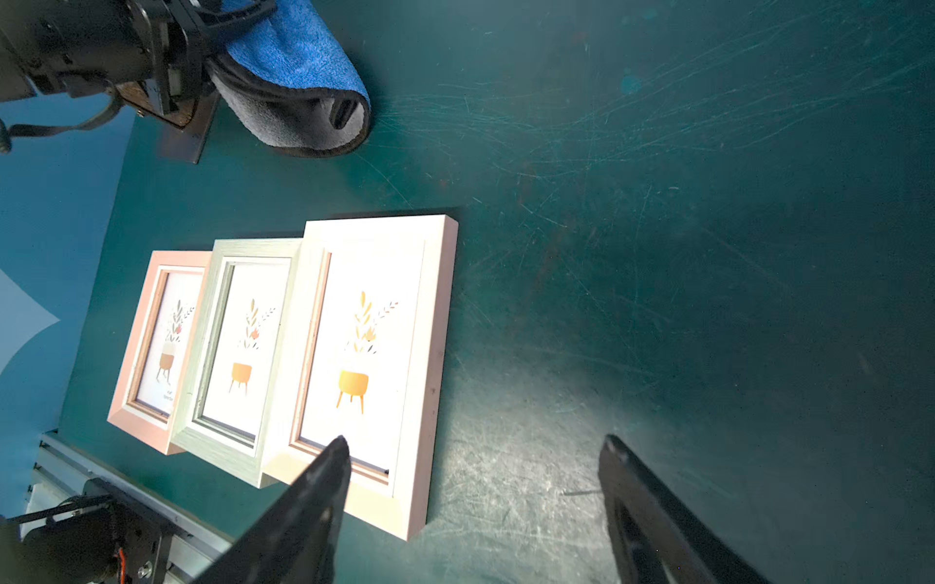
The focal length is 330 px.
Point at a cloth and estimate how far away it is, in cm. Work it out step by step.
Position in the image: (299, 55)
Opposite edges: (242, 123), (345, 54)
Apparent span = √((345 - 242)² + (123 - 54)²) = 124 px
Physical span ≈ 10.2 cm
Distance = focal length · physical span / apparent span = 330 · 10.2 / 124 = 27.1 cm
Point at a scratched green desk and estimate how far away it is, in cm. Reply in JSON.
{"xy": [658, 228], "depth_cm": 18.9}
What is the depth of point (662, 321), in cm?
17.9
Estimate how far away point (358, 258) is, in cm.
26.9
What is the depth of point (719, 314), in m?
0.169
